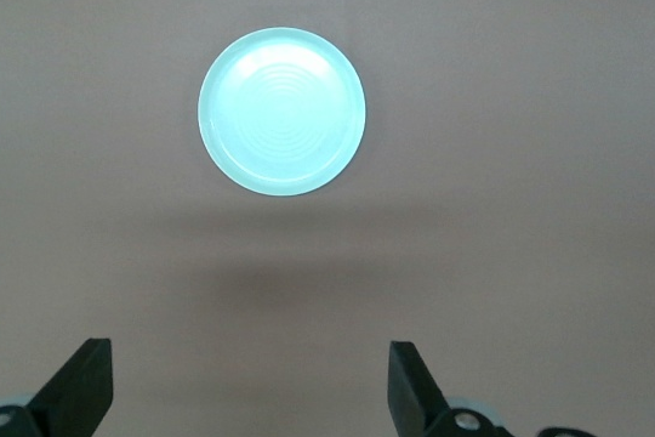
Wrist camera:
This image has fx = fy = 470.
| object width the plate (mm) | 185 |
